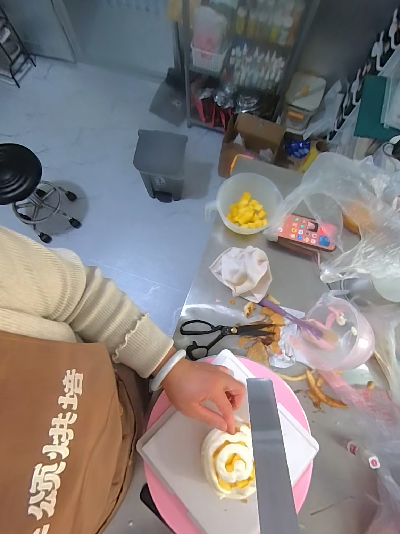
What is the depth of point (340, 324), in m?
0.483
